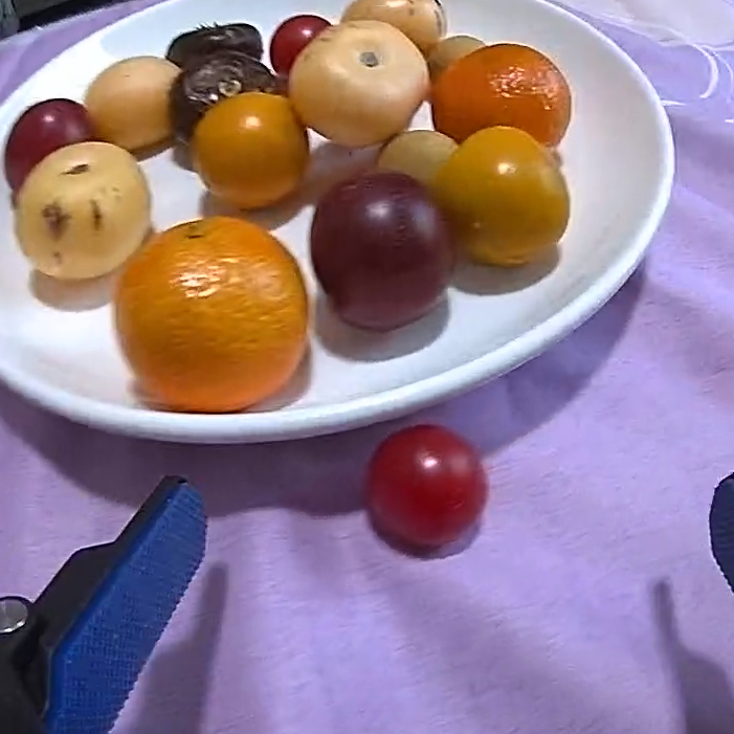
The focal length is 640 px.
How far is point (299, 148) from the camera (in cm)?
19.5
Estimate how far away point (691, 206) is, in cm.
22.3
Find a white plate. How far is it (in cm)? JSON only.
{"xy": [51, 349], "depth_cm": 15.9}
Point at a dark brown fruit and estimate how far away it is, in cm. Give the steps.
Pixel: (383, 260)
Edges: (346, 181), (415, 319)
Apparent span = √((415 - 346)² + (319 - 181)²) = 154 px
Real span ≈ 3.8 cm
Distance = focal length · real span / apparent span = 640 · 3.8 / 154 = 15.8 cm
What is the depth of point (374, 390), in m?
0.161
